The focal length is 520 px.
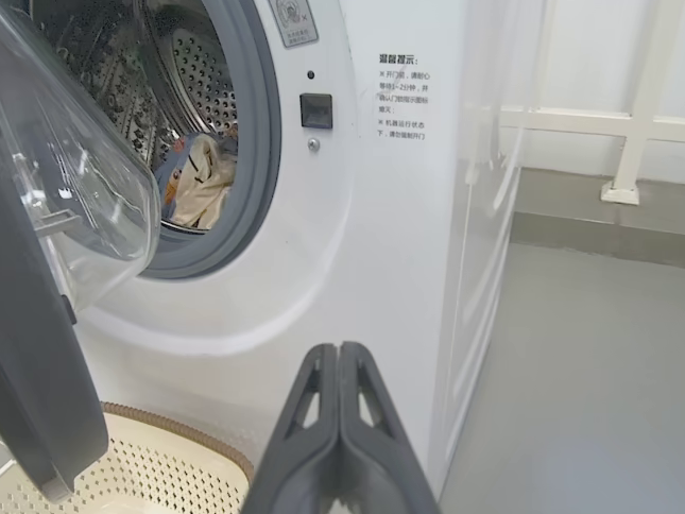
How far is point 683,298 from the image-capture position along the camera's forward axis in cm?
91.4

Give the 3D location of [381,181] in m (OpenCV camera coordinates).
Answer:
(0.024, -0.046, 0.318)

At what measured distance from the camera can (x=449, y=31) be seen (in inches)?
10.40

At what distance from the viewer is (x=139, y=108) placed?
64.2 centimetres

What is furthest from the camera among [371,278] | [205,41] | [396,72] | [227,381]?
[205,41]

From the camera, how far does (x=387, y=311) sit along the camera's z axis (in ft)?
1.194

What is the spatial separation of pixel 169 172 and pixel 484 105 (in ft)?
1.226

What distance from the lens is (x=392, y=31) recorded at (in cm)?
27.5

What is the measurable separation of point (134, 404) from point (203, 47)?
1.468 ft

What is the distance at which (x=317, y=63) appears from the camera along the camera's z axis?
0.315 metres

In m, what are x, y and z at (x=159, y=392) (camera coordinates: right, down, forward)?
(-0.193, 0.143, 0.536)

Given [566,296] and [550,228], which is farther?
[550,228]

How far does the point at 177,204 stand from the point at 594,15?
823 mm

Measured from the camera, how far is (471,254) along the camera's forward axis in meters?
0.406

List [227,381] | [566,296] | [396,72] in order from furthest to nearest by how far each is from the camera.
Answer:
[566,296], [227,381], [396,72]

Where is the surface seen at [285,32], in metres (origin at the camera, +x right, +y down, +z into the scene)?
(-0.034, -0.134, 0.313)

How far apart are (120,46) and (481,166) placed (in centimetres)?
50.8

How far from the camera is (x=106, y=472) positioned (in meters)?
0.575

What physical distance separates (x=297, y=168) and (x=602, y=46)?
2.791 feet

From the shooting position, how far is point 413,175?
0.309 meters

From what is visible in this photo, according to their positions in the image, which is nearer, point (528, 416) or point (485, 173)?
point (485, 173)

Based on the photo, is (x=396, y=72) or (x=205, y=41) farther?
(x=205, y=41)

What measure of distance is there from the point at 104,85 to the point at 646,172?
1.048m
